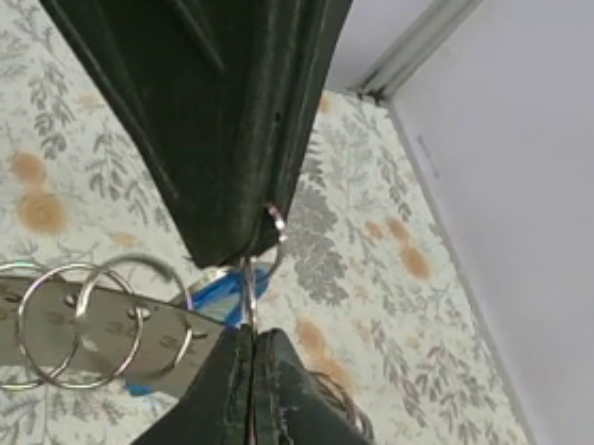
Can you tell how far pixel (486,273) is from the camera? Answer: 0.906 m
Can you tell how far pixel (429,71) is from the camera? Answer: 1.014 m
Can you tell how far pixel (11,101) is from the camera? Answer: 0.641 m
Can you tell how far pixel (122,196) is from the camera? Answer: 0.654 m
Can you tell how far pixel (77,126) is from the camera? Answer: 0.671 m
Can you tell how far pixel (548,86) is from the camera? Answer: 0.880 m
